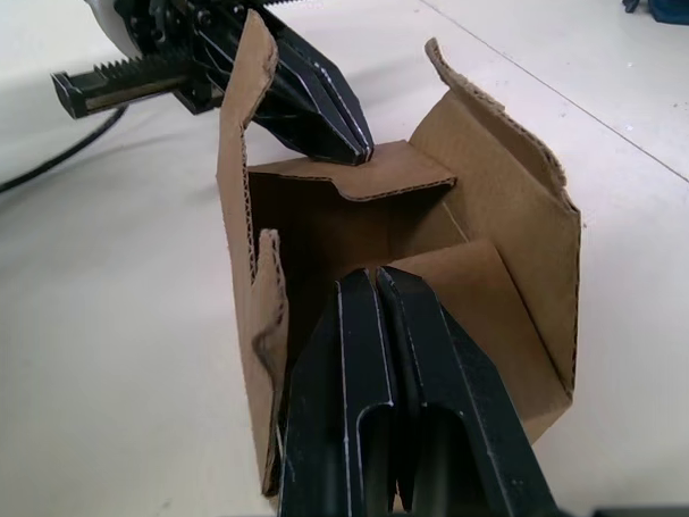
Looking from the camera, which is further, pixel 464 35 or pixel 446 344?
pixel 464 35

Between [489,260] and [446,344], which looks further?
[489,260]

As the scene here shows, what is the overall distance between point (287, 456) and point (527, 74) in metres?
0.289

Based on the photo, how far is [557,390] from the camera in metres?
0.097

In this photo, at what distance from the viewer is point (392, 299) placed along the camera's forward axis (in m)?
0.078

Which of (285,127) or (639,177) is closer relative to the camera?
(285,127)

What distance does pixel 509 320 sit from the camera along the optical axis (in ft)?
0.334

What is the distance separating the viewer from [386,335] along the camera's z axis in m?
0.070

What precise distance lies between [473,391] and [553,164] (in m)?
0.052

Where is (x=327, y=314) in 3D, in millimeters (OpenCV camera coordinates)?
(-3, 9, 74)

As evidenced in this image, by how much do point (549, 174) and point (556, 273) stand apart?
2.1cm

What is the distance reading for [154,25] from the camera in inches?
6.08

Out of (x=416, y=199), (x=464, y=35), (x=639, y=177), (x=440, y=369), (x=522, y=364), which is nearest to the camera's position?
(x=440, y=369)

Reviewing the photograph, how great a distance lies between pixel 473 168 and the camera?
0.392 ft

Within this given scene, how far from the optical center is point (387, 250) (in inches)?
6.36

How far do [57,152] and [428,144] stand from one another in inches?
8.48

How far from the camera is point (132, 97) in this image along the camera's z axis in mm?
151

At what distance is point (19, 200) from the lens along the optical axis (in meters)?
0.224

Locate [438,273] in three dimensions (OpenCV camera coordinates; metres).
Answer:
(0.022, 0.004, 0.106)

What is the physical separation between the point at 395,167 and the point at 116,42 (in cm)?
12.4

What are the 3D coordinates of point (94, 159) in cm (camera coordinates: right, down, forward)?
(-13.7, -5.4, 24.0)

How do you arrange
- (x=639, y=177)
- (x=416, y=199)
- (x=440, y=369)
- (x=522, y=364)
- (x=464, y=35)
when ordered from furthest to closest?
(x=464, y=35)
(x=639, y=177)
(x=416, y=199)
(x=522, y=364)
(x=440, y=369)
